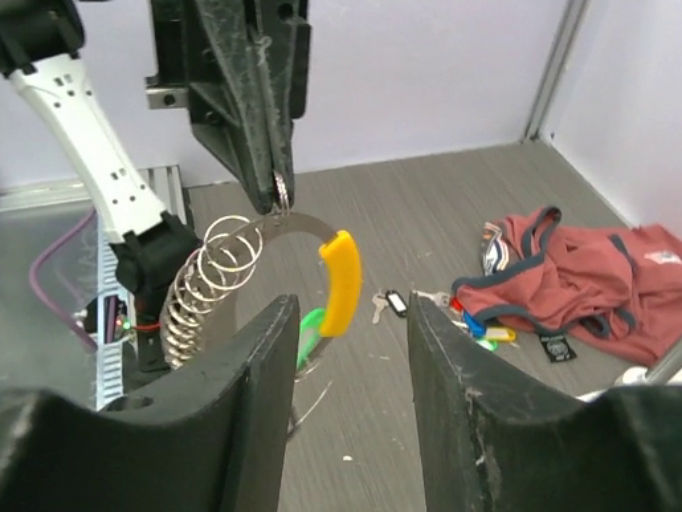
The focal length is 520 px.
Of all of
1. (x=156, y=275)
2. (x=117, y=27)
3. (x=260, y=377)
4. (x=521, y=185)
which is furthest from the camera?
(x=521, y=185)

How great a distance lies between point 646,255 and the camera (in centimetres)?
78.7

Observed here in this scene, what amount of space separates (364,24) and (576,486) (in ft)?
2.904

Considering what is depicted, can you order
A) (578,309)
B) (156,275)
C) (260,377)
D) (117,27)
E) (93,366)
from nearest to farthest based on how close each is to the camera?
1. (260,377)
2. (156,275)
3. (93,366)
4. (578,309)
5. (117,27)

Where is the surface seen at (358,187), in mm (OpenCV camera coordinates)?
(31, -119, 905)

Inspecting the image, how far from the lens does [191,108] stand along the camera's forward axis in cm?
24.8

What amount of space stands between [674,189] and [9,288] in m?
0.994

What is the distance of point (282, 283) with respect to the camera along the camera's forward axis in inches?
29.26

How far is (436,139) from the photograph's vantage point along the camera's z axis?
3.418ft

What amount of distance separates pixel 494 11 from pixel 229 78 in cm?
82.1

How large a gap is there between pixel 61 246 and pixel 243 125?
0.671 meters

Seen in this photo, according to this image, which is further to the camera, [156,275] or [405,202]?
[405,202]

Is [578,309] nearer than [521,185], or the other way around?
[578,309]

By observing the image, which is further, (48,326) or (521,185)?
(521,185)

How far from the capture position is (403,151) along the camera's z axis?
1.040 m

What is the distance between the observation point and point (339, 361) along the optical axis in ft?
2.157

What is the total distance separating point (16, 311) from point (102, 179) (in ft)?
0.867

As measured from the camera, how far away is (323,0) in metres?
0.790

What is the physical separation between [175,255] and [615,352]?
0.572 m

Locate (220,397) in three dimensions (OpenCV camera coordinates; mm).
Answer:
(-18, 21, 77)

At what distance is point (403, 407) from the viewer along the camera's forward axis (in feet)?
2.023

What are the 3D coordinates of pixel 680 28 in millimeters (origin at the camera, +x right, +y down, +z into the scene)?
(503, -337, 737)

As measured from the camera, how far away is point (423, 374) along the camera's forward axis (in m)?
0.113
